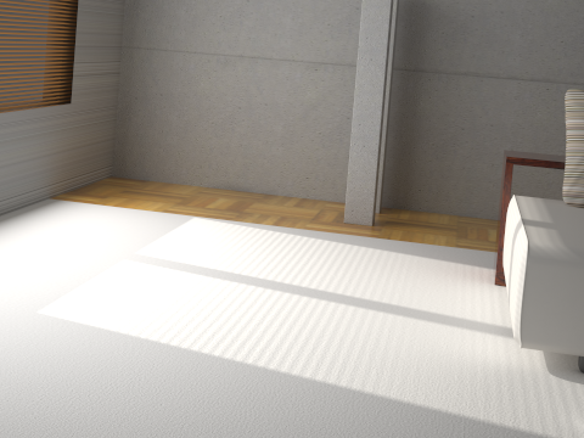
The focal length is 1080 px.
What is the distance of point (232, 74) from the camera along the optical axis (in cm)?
863

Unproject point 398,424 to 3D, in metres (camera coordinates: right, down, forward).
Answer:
(0.36, 0.69, 3.81)

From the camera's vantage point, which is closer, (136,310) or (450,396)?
(450,396)

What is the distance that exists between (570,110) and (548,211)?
29.5 inches

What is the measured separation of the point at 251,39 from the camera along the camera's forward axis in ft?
28.1

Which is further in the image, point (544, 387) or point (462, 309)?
point (462, 309)

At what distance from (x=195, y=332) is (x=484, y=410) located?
127 cm

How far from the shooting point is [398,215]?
27.0ft

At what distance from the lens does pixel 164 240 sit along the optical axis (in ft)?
21.4

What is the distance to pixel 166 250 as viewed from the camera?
624cm

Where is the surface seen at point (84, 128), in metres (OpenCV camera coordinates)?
(-1.58, -0.68, 8.12)

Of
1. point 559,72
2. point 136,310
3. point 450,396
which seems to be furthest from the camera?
point 559,72

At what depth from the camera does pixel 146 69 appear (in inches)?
344

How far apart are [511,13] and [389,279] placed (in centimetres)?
309

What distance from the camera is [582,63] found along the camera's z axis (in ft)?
26.9

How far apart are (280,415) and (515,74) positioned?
5146 millimetres

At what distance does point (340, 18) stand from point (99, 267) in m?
3.60

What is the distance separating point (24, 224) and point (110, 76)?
7.55 feet

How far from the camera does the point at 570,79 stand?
822cm

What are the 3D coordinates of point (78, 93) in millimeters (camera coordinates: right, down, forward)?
(-1589, -929, 7882)

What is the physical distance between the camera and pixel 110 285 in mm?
5299

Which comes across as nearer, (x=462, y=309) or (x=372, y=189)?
(x=462, y=309)

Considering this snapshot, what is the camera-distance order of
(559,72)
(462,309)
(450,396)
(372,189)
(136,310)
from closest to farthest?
(450,396), (136,310), (462,309), (372,189), (559,72)
